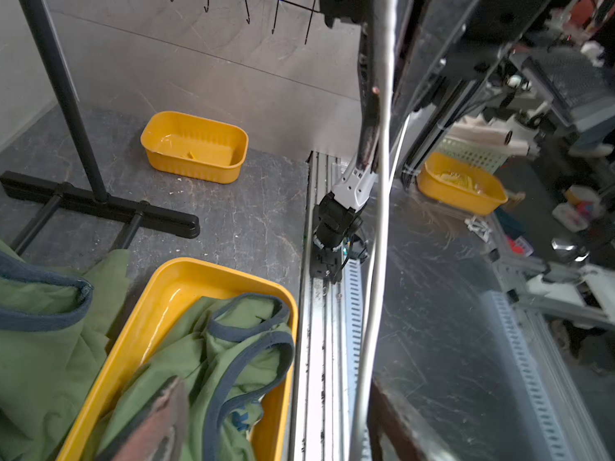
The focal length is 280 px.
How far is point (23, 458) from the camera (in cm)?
31.8
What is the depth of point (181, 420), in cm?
8.9
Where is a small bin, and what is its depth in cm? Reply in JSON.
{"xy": [436, 186], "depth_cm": 80.1}
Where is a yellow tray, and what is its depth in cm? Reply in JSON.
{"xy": [194, 147], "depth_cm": 75.7}
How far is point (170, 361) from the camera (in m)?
0.38
